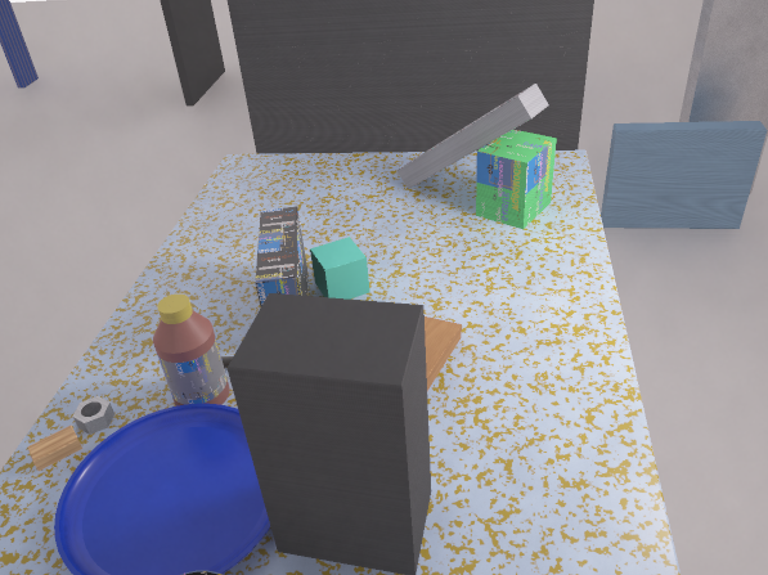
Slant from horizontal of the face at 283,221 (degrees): 0
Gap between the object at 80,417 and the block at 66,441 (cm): 0.7
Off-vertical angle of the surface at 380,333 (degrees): 90
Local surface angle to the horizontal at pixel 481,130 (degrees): 90
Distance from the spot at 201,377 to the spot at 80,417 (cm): 13.1
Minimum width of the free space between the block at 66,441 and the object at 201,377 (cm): 9.5
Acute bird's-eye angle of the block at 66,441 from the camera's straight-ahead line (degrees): 56
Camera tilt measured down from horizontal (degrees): 36
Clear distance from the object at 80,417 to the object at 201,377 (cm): 6.1
